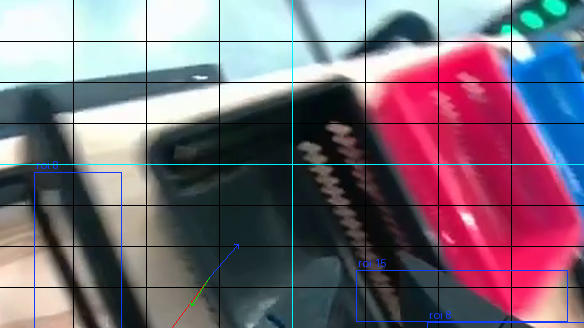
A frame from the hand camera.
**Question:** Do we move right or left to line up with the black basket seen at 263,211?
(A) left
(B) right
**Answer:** A

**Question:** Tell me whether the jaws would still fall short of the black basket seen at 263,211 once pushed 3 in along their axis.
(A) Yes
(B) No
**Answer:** A

